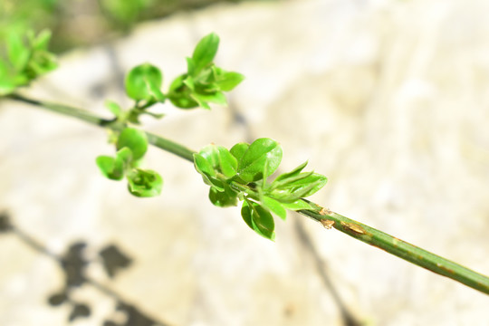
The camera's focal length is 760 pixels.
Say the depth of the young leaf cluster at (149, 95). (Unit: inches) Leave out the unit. 7.4
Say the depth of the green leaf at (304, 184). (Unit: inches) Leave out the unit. 6.3
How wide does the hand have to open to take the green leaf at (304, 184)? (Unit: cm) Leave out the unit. 0.5
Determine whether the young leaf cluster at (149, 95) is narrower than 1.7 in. Yes
